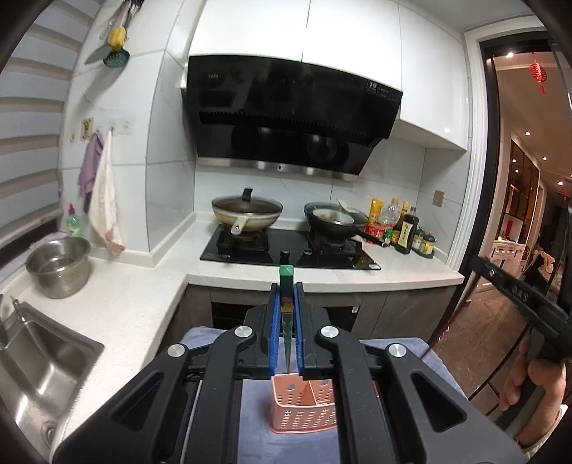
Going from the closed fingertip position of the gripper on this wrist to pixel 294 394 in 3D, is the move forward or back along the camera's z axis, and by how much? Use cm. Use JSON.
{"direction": "forward", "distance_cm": 18.2}

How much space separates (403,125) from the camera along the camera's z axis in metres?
0.859

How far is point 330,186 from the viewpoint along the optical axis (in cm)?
126.3

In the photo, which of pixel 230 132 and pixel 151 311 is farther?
pixel 230 132

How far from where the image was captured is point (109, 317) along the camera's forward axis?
0.403m

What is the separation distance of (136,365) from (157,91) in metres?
0.760

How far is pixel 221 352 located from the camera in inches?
2.34

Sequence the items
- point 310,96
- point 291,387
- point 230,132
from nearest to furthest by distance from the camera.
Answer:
1. point 291,387
2. point 310,96
3. point 230,132

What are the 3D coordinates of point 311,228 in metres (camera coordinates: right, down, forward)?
(0.134, -0.015, 1.172)

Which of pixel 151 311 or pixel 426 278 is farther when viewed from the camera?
pixel 426 278

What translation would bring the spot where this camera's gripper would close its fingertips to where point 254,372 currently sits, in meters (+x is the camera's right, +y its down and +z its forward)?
(-0.010, 0.010, -0.072)

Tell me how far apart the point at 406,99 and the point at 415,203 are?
833 mm

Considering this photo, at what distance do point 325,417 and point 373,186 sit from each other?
1.287 m

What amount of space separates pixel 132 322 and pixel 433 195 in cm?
161.5

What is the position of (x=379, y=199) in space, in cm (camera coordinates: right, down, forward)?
(60.0, -21.1, 132.9)

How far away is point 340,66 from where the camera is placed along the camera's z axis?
0.686 meters

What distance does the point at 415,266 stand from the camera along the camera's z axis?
983 millimetres

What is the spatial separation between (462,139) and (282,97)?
989mm

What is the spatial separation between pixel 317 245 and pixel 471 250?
0.880 meters

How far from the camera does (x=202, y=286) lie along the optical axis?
0.721 meters

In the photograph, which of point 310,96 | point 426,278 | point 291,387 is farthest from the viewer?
point 426,278

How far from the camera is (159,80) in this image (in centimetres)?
49.3

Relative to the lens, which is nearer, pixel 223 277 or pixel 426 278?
pixel 223 277

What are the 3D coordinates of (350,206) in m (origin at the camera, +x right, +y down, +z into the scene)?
(0.394, -0.159, 1.319)

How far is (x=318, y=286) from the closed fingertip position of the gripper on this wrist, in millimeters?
664

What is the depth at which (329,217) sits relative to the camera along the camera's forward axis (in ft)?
3.610

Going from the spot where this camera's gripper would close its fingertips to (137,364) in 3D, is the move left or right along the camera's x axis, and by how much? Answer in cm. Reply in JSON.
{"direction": "left", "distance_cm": 30.8}
